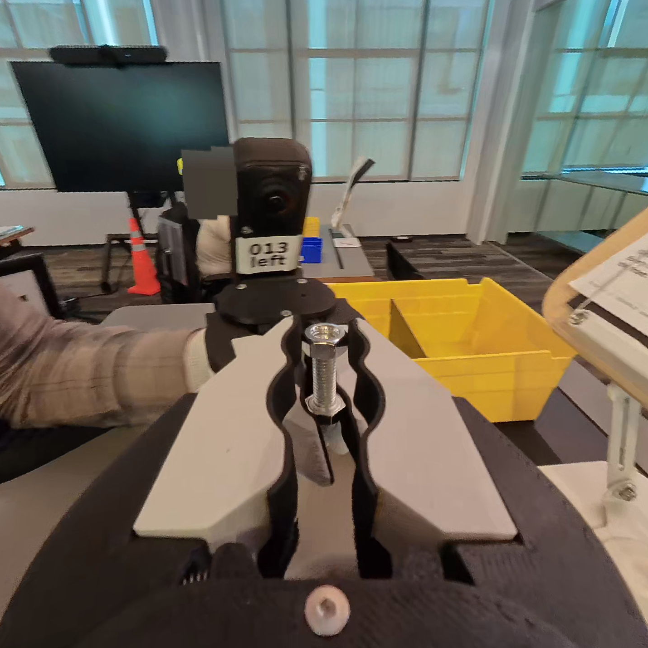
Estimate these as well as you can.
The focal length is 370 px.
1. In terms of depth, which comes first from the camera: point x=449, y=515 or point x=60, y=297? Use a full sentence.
Of point x=449, y=515 and point x=60, y=297, the one in front from the camera's view is point x=449, y=515.
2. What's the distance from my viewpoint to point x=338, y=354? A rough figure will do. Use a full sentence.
The scene depth at point x=338, y=354 is 19 cm.
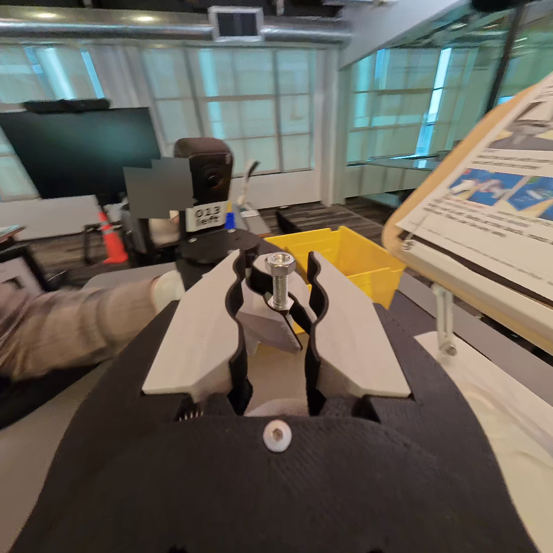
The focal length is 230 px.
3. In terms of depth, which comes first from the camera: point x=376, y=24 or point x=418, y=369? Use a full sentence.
Of point x=376, y=24 and point x=418, y=369, the one in front from the camera's view is point x=418, y=369.
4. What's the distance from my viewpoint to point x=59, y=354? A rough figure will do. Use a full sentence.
The scene depth at point x=59, y=354 is 29 cm.
